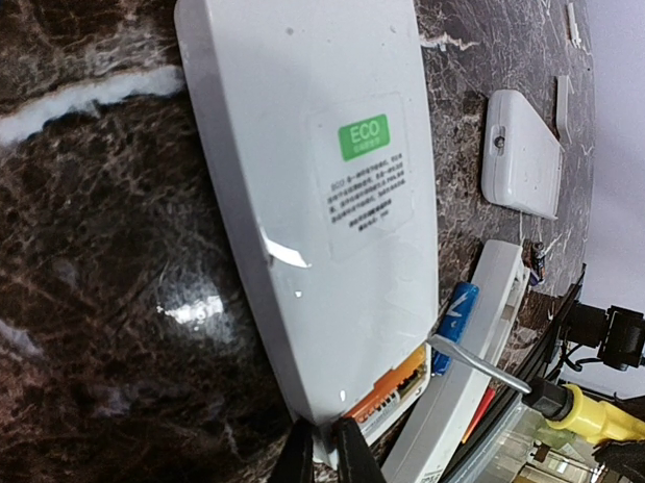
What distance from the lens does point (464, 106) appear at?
0.133m

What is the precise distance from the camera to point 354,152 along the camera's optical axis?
6.9 cm

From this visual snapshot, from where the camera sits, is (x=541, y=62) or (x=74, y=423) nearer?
(x=74, y=423)

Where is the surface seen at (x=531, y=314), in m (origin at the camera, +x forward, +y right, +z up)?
(0.284, 0.192, -0.067)

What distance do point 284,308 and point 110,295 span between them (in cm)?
3.4

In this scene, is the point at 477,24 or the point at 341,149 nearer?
the point at 341,149

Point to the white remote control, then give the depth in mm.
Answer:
(326, 200), 67 mm

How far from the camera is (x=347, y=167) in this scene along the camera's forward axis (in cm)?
6.9

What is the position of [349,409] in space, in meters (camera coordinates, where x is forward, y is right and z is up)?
(0.089, 0.007, -0.045)

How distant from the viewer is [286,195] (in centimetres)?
6.2

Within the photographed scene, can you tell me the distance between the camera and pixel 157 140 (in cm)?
6.0

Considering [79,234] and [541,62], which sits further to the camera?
[541,62]

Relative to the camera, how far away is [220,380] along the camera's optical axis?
79 millimetres

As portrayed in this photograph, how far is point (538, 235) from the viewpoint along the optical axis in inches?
9.69

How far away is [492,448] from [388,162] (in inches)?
14.09

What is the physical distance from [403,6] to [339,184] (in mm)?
47

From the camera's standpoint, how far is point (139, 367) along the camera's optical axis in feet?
0.212

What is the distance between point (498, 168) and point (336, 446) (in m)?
0.125

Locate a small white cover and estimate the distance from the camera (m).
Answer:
(522, 152), 0.141 m
